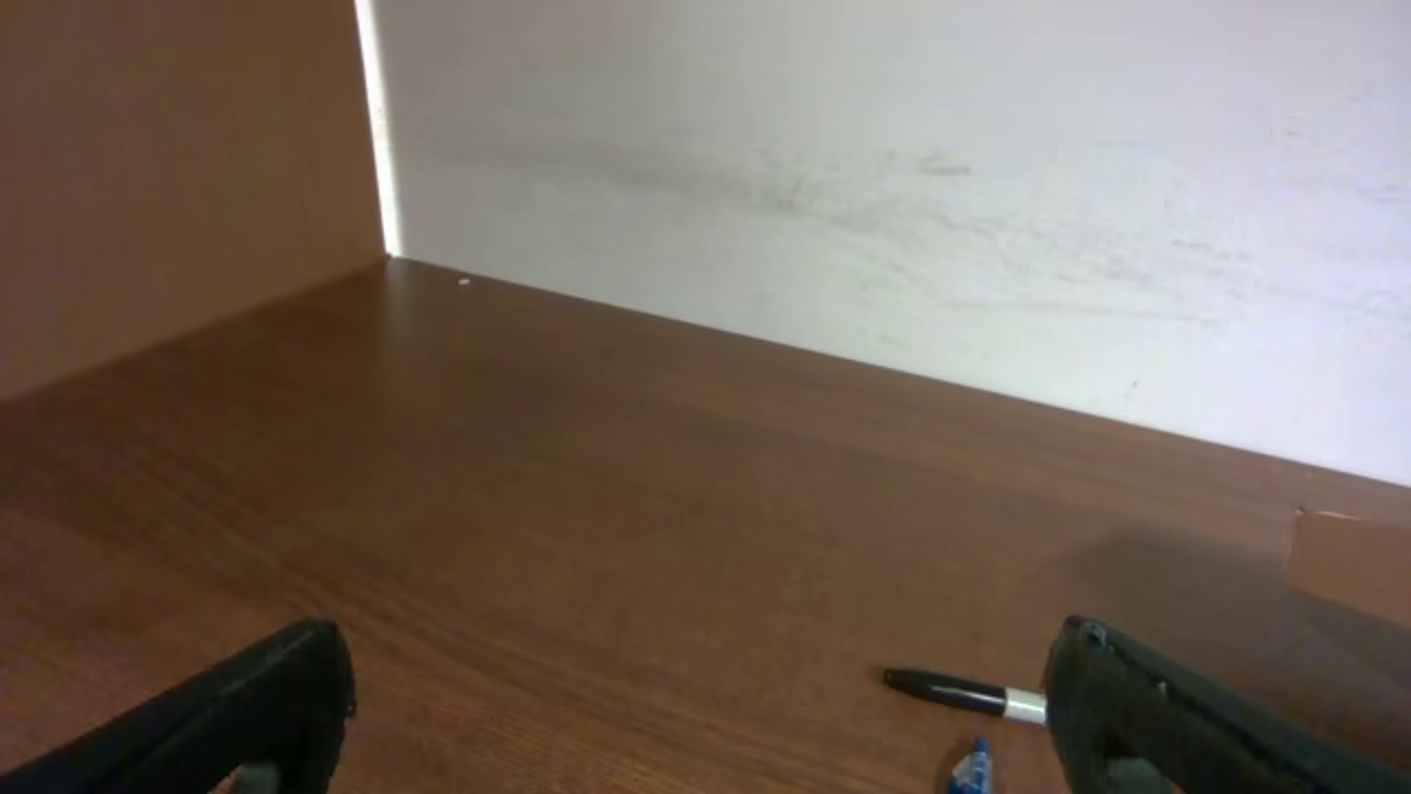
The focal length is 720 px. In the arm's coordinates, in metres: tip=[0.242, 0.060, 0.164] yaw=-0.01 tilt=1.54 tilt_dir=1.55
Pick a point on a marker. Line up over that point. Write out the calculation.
Marker: at (986, 698)
Spot straight below the gripper: below the picture
Offset right in the picture ≈ 0.142 m
Offset up in the picture ≈ 0.142 m
Picture right, in the arm's axes = (cos(yaw), sin(yaw)) = (cos(-0.01), sin(-0.01)) = (1.000, -0.010)
Picture up, in the arm's axes = (-sin(yaw), cos(yaw)) = (0.010, 1.000)
Move = offset right × picture right + offset up × picture up = 0.142 × (1.000, -0.010) + 0.142 × (0.010, 1.000) = (0.143, 0.141) m
Target = tip + move = (0.242, 0.060) + (0.143, 0.141) = (0.385, 0.201) m
Distance to move = √(0.143² + 0.141²) = 0.201 m
Lined up already (within 0.02 m)? 0.201 ≥ 0.02, so no
